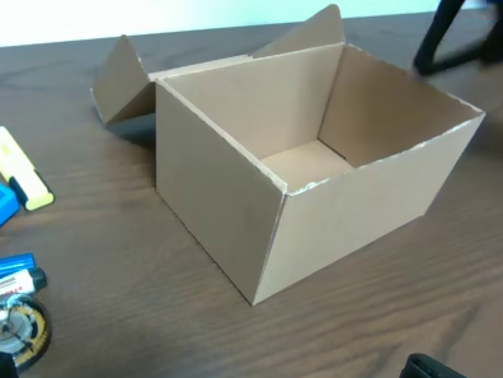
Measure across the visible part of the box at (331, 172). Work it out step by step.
Physical size: about 17.0 cm
Endpoints: (268, 53), (368, 242)
Size in the image = sqrt((368 - 268)^2 + (242 - 53)^2) = 214 px
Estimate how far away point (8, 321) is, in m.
0.24
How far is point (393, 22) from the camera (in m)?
0.73
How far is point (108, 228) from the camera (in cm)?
31.4
